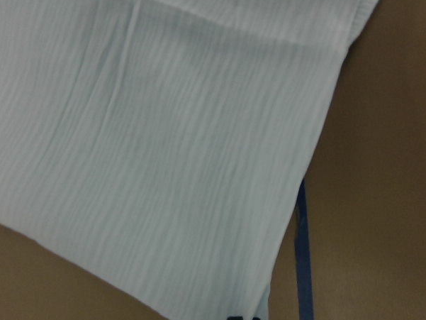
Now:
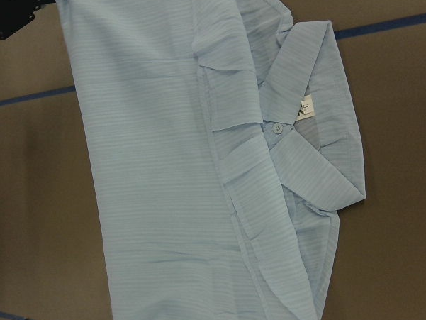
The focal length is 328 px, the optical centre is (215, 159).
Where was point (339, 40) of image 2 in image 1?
out of view
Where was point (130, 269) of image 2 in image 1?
out of view
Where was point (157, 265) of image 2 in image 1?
out of view
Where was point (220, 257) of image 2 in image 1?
out of view
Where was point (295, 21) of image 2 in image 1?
out of view
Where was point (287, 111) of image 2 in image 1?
out of view
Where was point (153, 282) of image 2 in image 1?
out of view
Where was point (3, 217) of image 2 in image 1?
out of view
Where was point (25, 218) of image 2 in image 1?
out of view
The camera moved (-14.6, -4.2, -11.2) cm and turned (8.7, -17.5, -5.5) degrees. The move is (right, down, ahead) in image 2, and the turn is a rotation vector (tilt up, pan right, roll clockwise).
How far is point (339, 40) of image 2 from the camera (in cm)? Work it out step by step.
Match in image 1: out of view, so can't triangulate
Depth by eye ≈ 36.4 cm
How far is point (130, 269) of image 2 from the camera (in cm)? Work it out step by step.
Match in image 1: out of view, so can't triangulate
Depth by eye ≈ 42.5 cm
